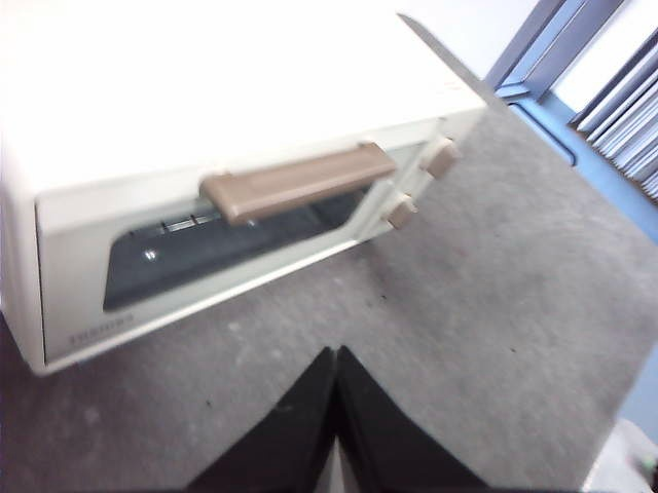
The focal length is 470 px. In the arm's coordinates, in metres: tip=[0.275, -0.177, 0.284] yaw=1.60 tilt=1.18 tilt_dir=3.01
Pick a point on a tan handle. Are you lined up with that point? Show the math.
Tan handle: pixel (257, 194)
Going straight down, the gripper lands: below the picture
Offset right in the picture ≈ -0.024 m
Offset up in the picture ≈ 0.130 m
Picture right, in the arm's axes = (cos(yaw), sin(yaw)) = (cos(1.60), sin(1.60)) = (-0.029, 1.000)
Picture up, in the arm's axes = (-sin(yaw), cos(yaw)) = (-1.000, -0.029)
Move = offset right × picture right + offset up × picture up = -0.024 × (-0.029, 1.000) + 0.130 × (-1.000, -0.029) = (-0.129, -0.028) m
Target = tip + move = (0.275, -0.177) + (-0.129, -0.028) = (0.146, -0.205) m
Length of the move = √((-0.129)² + (-0.028)²) = 0.132 m
Lined up (within 0.02 m)? 0.132 ≥ 0.02, so no
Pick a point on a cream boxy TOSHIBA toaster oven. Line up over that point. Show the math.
Cream boxy TOSHIBA toaster oven: pixel (199, 148)
Going straight down, the gripper lands: below the picture
Offset right in the picture ≈ -0.057 m
Offset up in the picture ≈ 0.133 m
Picture right, in the arm's axes = (cos(yaw), sin(yaw)) = (cos(1.60), sin(1.60)) = (-0.029, 1.000)
Picture up, in the arm's axes = (-sin(yaw), cos(yaw)) = (-1.000, -0.029)
Move = offset right × picture right + offset up × picture up = -0.057 × (-0.029, 1.000) + 0.133 × (-1.000, -0.029) = (-0.131, -0.061) m
Target = tip + move = (0.275, -0.177) + (-0.131, -0.061) = (0.144, -0.238) m
Length of the move = √((-0.131)² + (-0.061)²) = 0.145 m
Lined up to begin with (within 0.02 m)? 0.145 ≥ 0.02, so no
